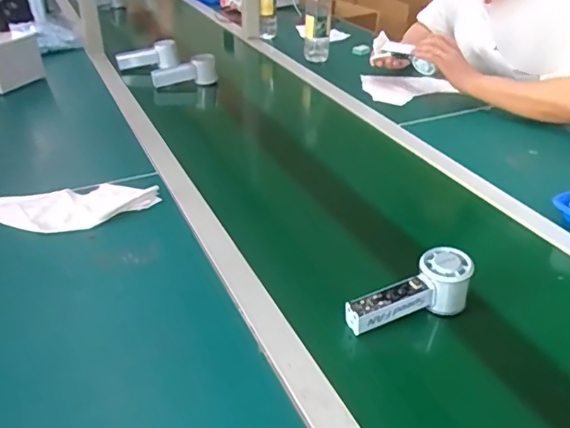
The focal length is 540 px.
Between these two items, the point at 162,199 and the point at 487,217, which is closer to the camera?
the point at 162,199

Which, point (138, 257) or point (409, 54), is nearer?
point (138, 257)

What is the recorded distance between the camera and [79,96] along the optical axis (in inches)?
45.66

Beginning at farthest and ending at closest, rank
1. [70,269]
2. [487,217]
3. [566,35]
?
[487,217] > [566,35] > [70,269]

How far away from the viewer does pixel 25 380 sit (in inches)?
20.69

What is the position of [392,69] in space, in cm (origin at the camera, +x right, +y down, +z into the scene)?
(25.4, -34.1, 126.6)

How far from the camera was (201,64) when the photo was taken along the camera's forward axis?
4.010 ft

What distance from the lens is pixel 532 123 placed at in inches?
41.23

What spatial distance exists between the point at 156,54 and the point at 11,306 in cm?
83.2

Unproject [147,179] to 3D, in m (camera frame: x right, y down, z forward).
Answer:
(-0.217, -0.054, 0.841)

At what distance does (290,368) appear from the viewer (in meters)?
0.542

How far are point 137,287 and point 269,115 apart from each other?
128.2cm

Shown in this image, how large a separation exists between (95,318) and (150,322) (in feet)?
0.199

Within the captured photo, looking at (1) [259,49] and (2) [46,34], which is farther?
(1) [259,49]

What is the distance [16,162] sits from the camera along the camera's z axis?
1108 mm

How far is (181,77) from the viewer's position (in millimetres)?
1227

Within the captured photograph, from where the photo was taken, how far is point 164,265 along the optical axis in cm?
66.4

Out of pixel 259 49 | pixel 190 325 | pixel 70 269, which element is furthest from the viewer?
pixel 259 49

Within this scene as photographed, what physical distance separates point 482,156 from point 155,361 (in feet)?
2.342

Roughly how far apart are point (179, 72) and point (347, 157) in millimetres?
605

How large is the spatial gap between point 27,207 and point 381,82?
2.714ft

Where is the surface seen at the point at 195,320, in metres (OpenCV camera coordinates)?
(-0.102, 0.120, 0.605)

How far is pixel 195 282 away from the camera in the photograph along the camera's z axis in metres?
0.642
